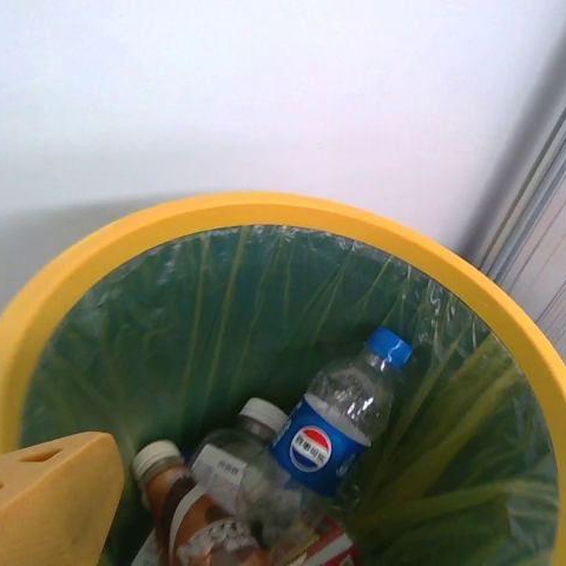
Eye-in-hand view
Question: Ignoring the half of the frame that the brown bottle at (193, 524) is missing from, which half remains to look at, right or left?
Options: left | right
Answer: left

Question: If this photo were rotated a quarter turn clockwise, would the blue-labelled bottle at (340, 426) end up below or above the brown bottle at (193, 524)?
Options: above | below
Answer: below

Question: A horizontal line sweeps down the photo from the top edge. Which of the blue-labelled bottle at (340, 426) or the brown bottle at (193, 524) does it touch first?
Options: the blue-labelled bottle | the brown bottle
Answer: the blue-labelled bottle

